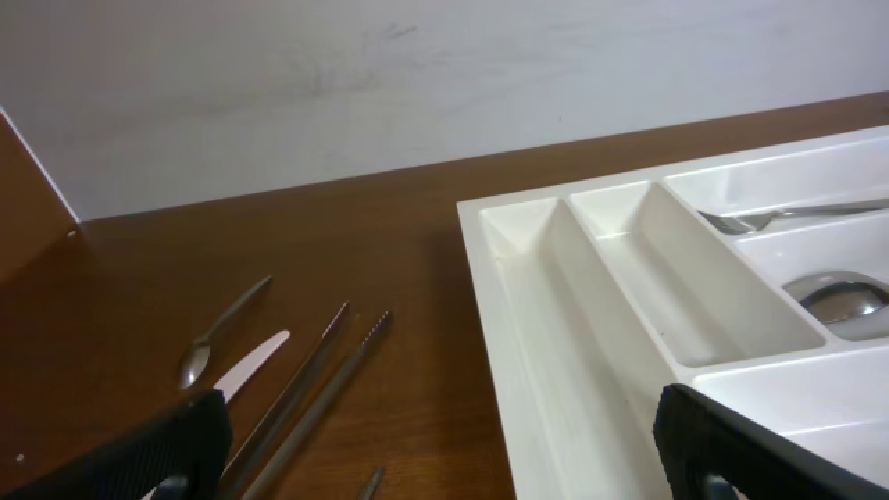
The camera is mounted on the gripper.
fingertip-to-tray at (578, 306) distance: 27.7 centimeters
fingertip-to-metal utensil at (196, 359) distance: 33.2 centimeters
fingertip-to-spoon at (841, 296) distance: 34.1 centimeters
